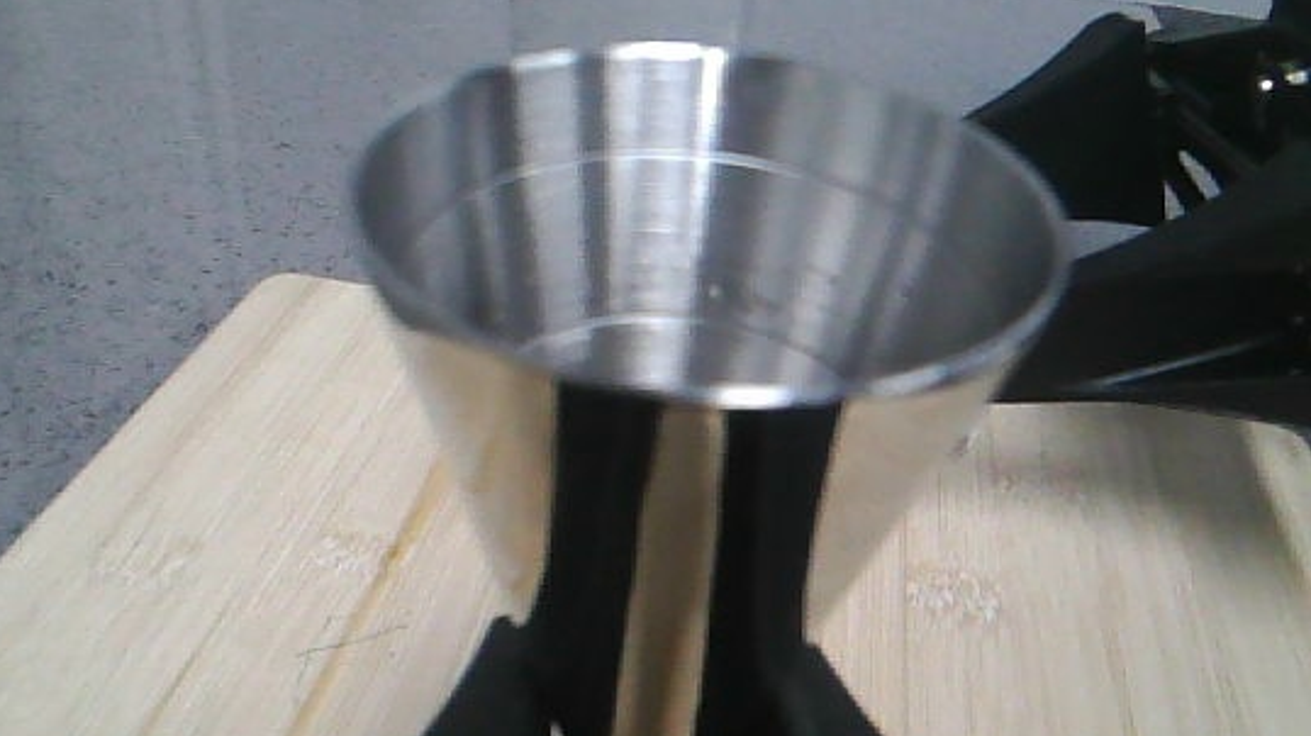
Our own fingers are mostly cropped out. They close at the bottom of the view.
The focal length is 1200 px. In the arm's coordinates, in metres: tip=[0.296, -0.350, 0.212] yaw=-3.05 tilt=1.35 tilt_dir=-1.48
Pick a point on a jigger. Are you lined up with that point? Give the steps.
Jigger: pixel (707, 293)
Where the gripper would land if it went straight down: (647, 706)
Gap right in the picture ~ 0.005 m
Gap up in the picture ~ 0.018 m
Picture right, in the arm's axes = (cos(yaw), sin(yaw)) = (cos(-3.05), sin(-3.05)) = (-0.996, -0.091)
Picture up, in the arm's axes = (-sin(yaw), cos(yaw)) = (0.091, -0.996)
Move = gap right * picture right + gap up * picture up = 0.005 * (-0.996, -0.091) + 0.018 * (0.091, -0.996) = (-0.003, -0.018) m
Goal = tip + move = (0.296, -0.350) + (-0.003, -0.018) = (0.293, -0.368) m
Length of the move = sqrt((-0.003)**2 + (-0.018)**2) = 0.018 m
Lined up (within 0.02 m)? 0.018 < 0.02, so yes
